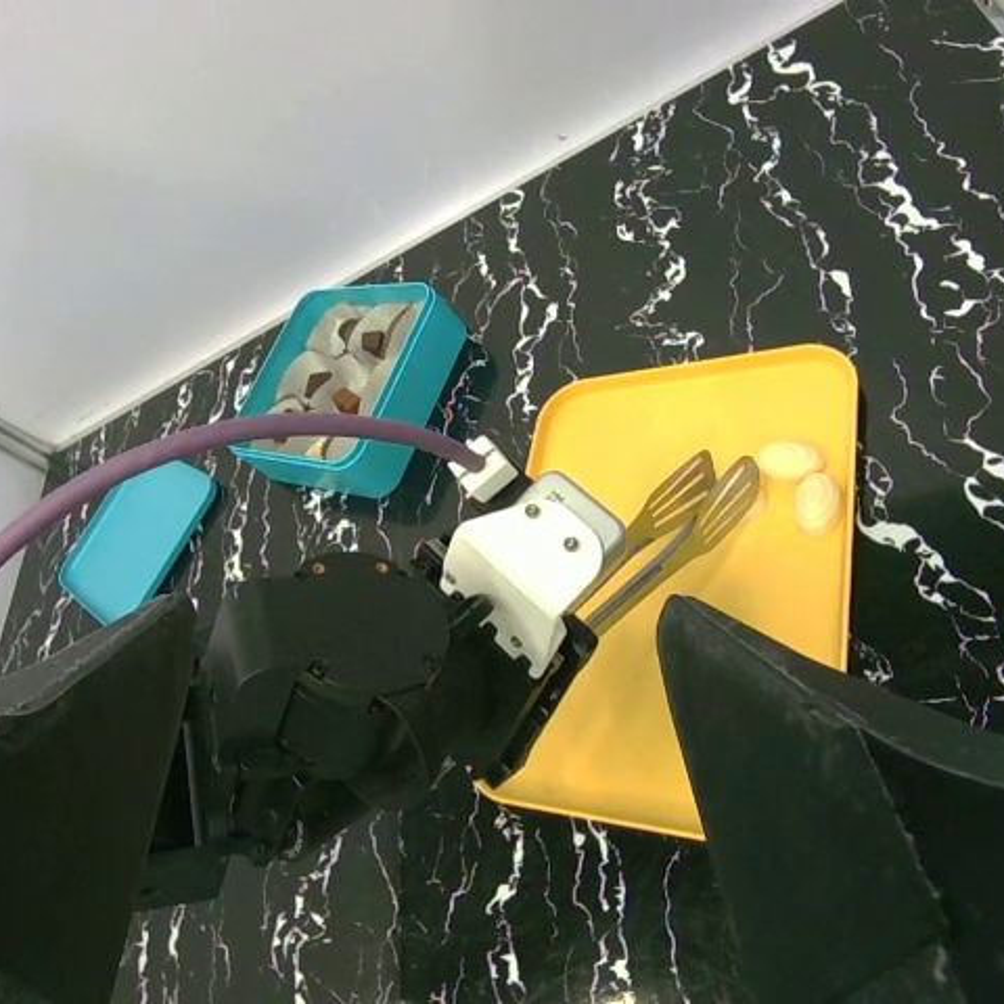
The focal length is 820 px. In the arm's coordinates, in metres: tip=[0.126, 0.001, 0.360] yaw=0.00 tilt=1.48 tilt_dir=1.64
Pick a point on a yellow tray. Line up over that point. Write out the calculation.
Yellow tray: pixel (607, 764)
Going straight down, the gripper lands at: (848, 884)
Gap right in the picture ≈ -0.112 m
Gap up in the picture ≈ 0.076 m
Picture right, in the arm's axes = (cos(yaw), sin(yaw)) = (cos(0.00), sin(0.00)) = (1.000, 0.000)
Picture up, in the arm's axes = (-sin(yaw), cos(yaw)) = (0.000, 1.000)
Move = gap right * picture right + gap up * picture up = -0.112 * (1.000, 0.000) + 0.076 * (0.000, 1.000) = (-0.112, 0.076) m
Target = tip + move = (0.126, 0.001) + (-0.112, 0.076) = (0.014, 0.077) m
Distance to move = sqrt((-0.112)^2 + 0.076^2) = 0.135 m
Lined up to begin with (within 0.02 m)? 0.135 >= 0.02, so no
